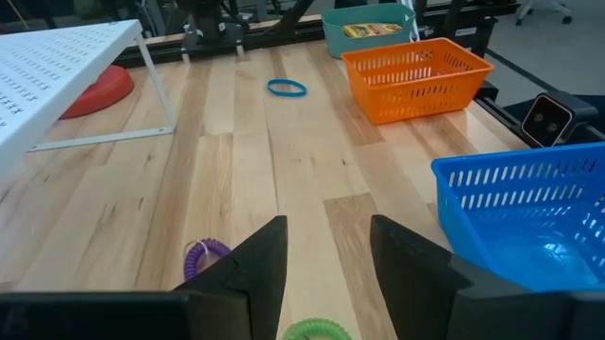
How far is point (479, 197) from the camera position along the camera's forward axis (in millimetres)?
253

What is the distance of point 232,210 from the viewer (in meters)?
0.29

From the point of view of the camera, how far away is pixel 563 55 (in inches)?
93.65

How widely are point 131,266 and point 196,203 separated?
0.08 m

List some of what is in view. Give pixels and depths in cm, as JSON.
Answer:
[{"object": "yellow-green crayon box", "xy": [372, 30], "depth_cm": 55.6}, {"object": "teal bin", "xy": [332, 34], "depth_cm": 52.5}]

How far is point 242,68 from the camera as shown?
1.839 feet

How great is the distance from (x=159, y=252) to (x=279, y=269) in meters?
0.22

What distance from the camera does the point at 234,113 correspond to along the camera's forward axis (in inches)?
17.13

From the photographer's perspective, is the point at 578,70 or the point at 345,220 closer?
the point at 345,220

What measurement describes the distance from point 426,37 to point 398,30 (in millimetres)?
179

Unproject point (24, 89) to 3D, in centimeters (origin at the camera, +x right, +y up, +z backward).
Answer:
(-19.0, 5.5, -21.0)

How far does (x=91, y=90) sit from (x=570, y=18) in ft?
13.30

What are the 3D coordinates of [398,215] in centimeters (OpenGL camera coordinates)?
(8.5, -4.0, -27.1)

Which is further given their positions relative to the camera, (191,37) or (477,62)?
(191,37)

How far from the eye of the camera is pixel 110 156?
38.2cm

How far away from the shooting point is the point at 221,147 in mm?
376

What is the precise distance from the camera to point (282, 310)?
0.22 m

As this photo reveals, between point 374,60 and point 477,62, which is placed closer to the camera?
point 477,62
